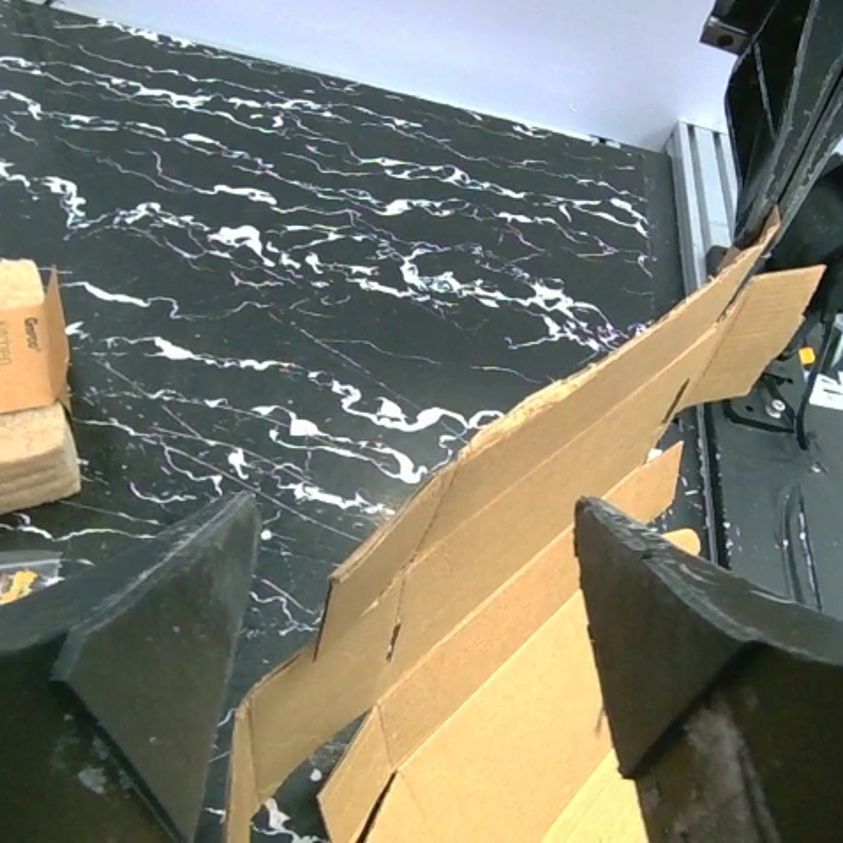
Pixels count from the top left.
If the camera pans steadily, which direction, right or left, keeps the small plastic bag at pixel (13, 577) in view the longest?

left

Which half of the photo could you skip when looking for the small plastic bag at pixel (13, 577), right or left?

right

